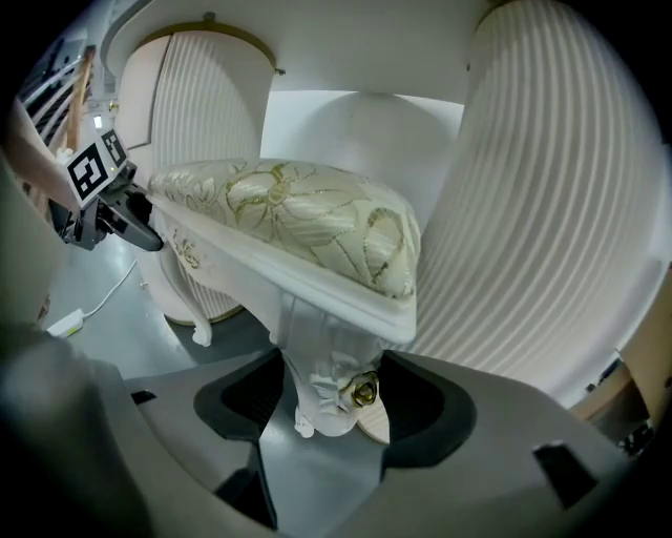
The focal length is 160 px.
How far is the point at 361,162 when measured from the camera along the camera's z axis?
45.3cm

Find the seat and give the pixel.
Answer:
[306, 227]

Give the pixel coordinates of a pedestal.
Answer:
(545, 209)

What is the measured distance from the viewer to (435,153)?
1.162 feet

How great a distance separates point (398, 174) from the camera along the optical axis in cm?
43.2

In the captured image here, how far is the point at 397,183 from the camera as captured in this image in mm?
447

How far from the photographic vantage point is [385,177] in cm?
44.9

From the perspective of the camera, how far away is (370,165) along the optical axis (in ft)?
1.473

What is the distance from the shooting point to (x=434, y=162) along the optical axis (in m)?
0.369
